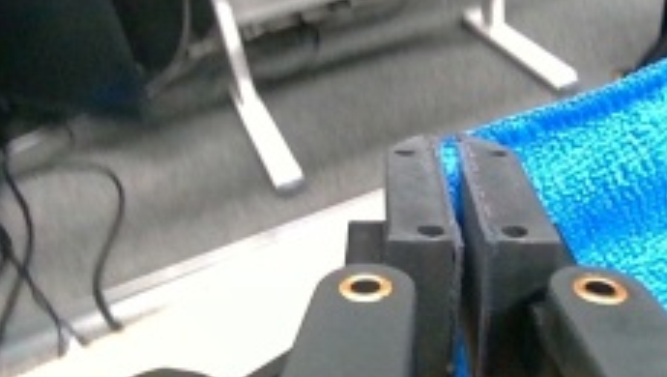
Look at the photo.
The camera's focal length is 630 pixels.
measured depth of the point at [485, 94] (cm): 156.8
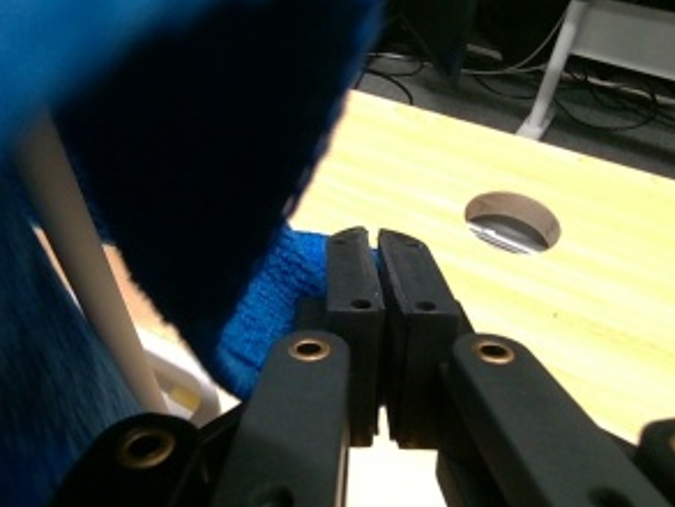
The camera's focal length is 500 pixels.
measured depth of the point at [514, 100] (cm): 162.2
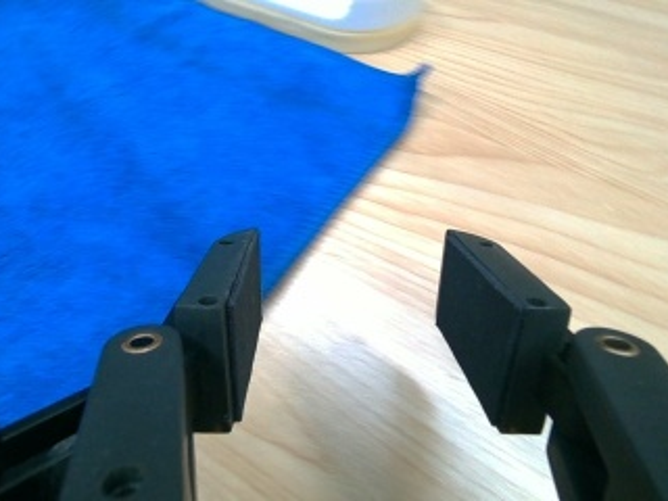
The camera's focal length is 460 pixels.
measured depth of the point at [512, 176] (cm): 16.9
